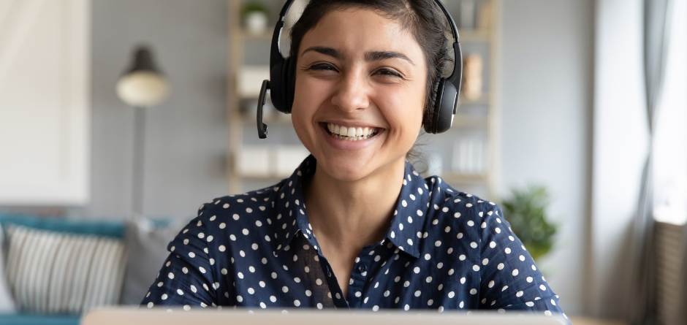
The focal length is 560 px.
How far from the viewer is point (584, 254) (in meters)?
4.29

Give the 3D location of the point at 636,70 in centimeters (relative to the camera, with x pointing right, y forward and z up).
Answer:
(209, 401, 65)

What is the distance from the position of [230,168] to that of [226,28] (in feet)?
3.65

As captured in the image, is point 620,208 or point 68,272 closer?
point 68,272

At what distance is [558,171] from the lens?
432cm

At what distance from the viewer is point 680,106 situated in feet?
12.2

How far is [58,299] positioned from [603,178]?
3.56m

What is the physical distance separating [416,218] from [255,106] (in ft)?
11.2

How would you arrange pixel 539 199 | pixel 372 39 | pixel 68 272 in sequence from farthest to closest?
pixel 539 199
pixel 68 272
pixel 372 39

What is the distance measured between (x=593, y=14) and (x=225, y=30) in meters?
2.84

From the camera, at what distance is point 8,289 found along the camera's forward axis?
2598 mm

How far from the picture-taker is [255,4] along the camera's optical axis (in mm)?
4273

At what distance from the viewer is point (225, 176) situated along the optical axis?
177 inches

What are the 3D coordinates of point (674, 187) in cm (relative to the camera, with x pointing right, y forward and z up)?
(214, 364, -16)

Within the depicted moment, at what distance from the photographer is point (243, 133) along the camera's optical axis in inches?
177

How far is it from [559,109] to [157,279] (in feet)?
12.8

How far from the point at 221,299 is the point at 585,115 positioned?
3.91 metres

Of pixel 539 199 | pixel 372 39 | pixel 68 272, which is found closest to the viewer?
pixel 372 39

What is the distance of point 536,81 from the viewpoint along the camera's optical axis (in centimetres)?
433

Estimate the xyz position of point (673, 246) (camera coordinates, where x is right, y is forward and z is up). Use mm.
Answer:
(1984, 3393, -505)

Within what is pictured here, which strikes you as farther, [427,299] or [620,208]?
[620,208]

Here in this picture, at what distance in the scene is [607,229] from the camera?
13.4ft

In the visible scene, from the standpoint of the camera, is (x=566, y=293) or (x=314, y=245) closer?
(x=314, y=245)
